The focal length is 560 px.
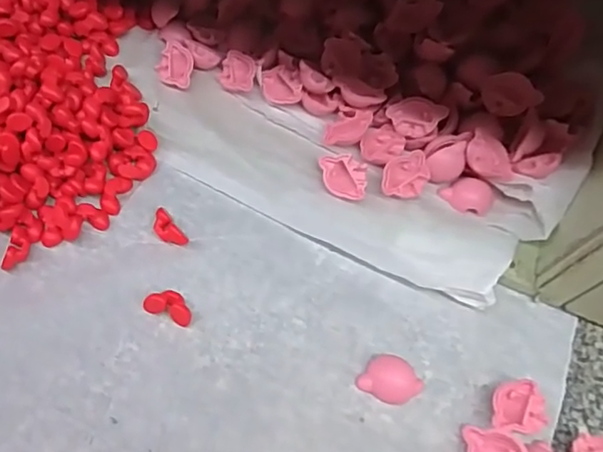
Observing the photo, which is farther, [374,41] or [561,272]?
[374,41]

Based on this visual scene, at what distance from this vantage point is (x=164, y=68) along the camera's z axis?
0.416 m

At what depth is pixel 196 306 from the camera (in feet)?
1.172

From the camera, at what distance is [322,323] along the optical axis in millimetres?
372

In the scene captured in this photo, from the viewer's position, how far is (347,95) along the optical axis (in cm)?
41.9

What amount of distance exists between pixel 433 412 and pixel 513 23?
287 mm

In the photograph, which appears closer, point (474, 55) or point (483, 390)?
point (483, 390)

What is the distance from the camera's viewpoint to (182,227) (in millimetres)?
383

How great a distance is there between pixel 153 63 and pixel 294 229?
0.570ft

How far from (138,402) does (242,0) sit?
12.30 inches

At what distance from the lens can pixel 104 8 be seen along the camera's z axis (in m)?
0.422

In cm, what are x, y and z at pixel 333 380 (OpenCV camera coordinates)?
(1.7, 9.6, 35.6)

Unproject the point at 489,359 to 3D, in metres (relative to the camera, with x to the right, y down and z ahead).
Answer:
(0.113, 0.085, 0.389)

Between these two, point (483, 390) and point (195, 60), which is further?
point (195, 60)

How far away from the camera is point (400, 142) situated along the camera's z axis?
1.373 feet

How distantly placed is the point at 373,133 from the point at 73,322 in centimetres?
25.1

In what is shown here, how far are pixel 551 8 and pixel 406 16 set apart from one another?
102 mm

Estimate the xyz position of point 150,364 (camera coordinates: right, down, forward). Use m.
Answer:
(-0.094, 0.086, 0.332)

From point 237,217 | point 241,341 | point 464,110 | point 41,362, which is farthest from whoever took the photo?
point 464,110

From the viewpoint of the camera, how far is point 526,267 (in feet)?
1.362

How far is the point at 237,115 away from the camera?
41.8 cm

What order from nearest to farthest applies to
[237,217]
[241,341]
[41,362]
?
[41,362], [241,341], [237,217]

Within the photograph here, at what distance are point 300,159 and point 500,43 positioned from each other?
16.7 centimetres
